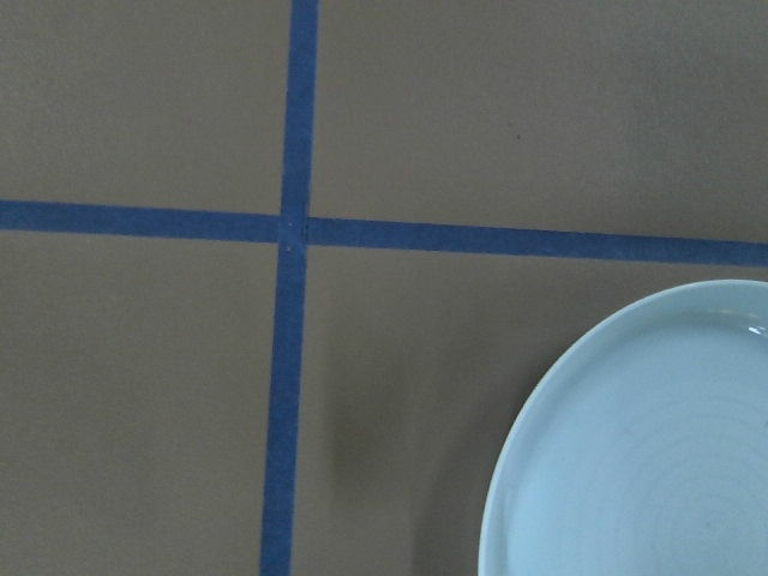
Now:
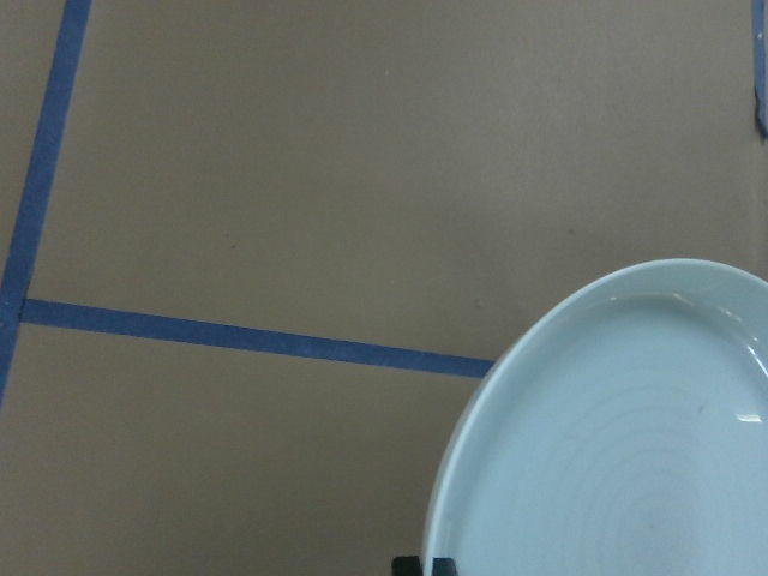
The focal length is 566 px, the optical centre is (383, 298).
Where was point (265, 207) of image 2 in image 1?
[624, 92]
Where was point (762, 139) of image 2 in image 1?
out of view
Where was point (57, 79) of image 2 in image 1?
out of view
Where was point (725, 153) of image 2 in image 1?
out of view
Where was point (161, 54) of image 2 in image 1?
out of view
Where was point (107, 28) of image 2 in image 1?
out of view
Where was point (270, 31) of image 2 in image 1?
out of view
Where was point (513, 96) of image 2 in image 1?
out of view
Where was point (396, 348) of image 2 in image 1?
out of view
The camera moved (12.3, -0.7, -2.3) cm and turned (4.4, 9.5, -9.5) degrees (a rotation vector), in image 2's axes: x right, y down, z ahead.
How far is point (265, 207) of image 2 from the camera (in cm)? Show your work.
In image 1: (624, 92)
Lens distortion: small
Without the rotation = (624, 92) rotated by (-4.4, -9.5, 9.5) degrees = (540, 181)
Shift in x = 540 - 265 = 275 px
Pixels from centre = 540 - 383 = 157 px
Depth = (focal length * move right - pixels from centre * move ahead) / shift = (566 * 12.3 - 157 * (-2.3)) / 275 = (6961.8 - (-361.1)) / 275 = 7322.9 / 275 = 26.6 cm
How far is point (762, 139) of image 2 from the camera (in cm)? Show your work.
In image 1: out of view, so can't triangulate
Estimated depth ~ 37.6 cm
